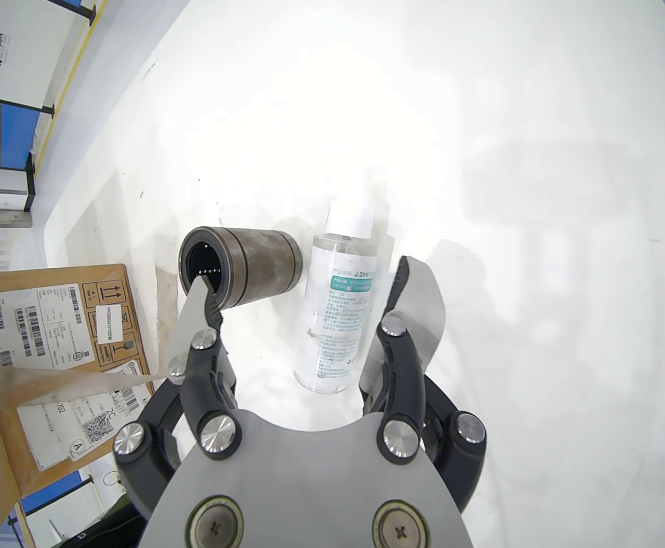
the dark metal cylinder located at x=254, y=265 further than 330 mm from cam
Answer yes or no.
No.
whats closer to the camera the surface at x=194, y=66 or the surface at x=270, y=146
The surface at x=270, y=146.
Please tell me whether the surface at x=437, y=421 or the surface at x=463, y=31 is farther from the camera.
The surface at x=463, y=31.
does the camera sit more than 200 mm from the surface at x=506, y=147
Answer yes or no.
No.
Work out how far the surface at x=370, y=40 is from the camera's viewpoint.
148 mm.
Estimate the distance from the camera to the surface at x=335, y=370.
147 mm.
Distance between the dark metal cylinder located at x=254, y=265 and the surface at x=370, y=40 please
158 mm.
